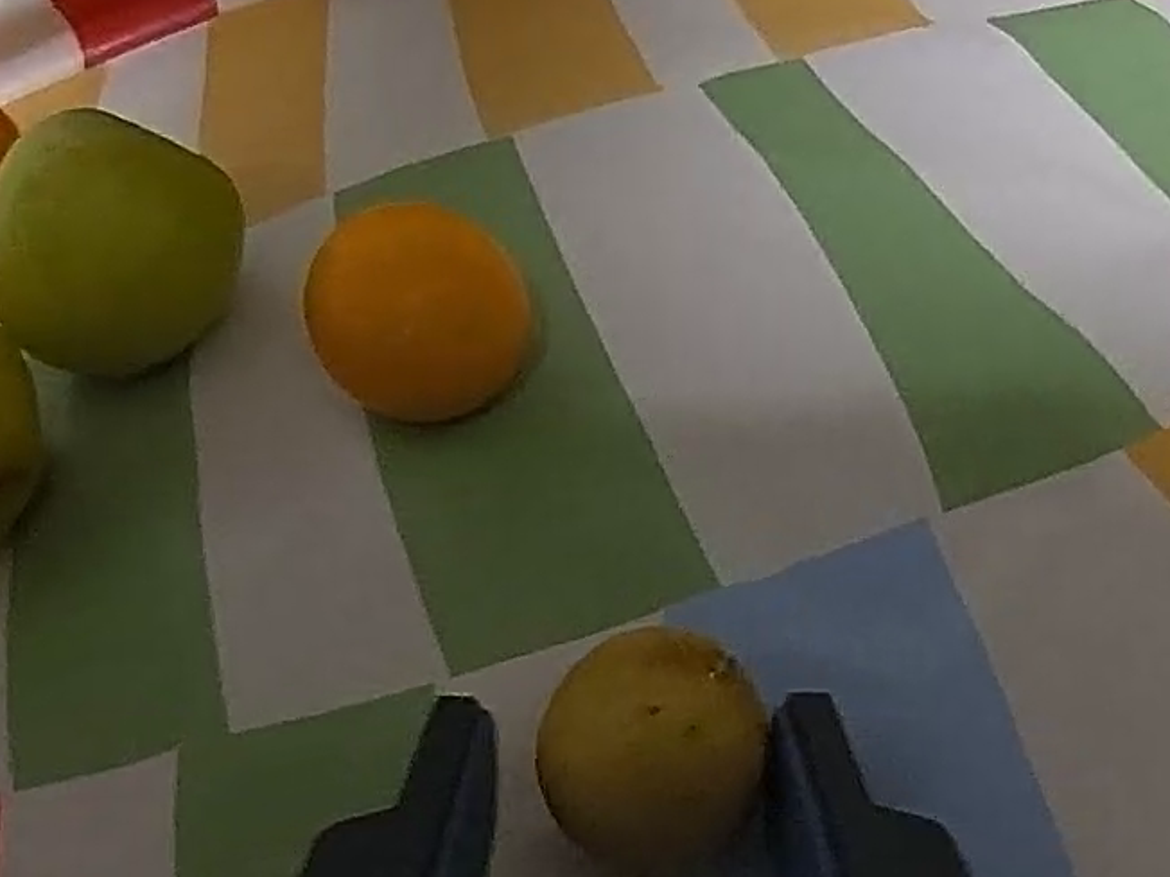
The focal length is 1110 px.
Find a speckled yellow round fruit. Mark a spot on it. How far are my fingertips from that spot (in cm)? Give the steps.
Where the fingertips would meet: at (638, 734), depth ≈ 12.9 cm
Speckled yellow round fruit: at (652, 775), depth ≈ 10.7 cm
Forward = object depth - fingertip depth = 10.7 - 12.9 = -2.2 cm
Right of the fingertips ≈ 0.1 cm
Down from the fingertips ≈ -0.2 cm
Distance = √(forward² + right² + down²) = √((-2.2)² + 0.1² + (-0.2)²) = 2.2 cm
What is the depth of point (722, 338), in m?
0.175
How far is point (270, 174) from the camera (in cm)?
22.8
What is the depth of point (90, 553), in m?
0.167
